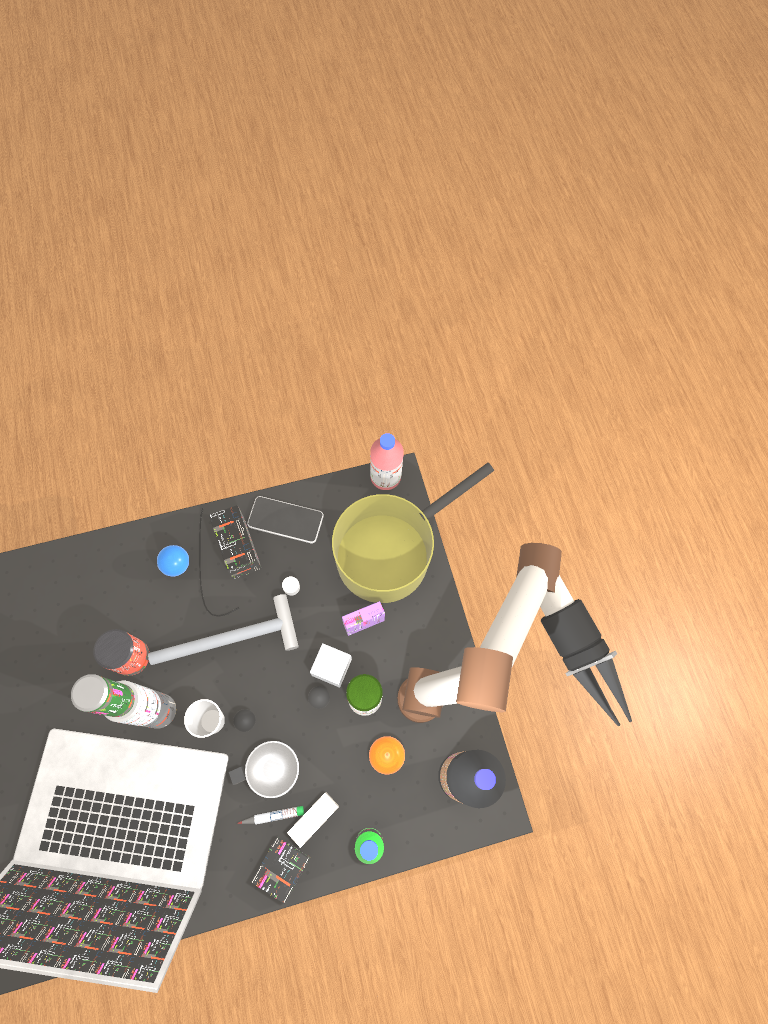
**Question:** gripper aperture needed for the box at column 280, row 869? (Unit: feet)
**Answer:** ~0.2 ft.

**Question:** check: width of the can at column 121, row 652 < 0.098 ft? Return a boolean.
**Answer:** False

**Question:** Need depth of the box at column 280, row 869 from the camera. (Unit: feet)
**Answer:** ~4.2 ft.

